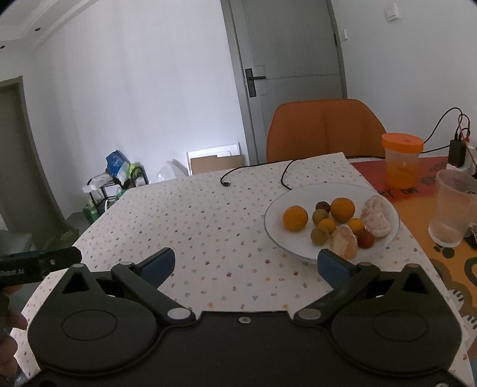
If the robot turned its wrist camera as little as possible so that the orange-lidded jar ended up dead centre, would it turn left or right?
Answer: right
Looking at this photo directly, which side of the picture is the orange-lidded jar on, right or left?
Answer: right
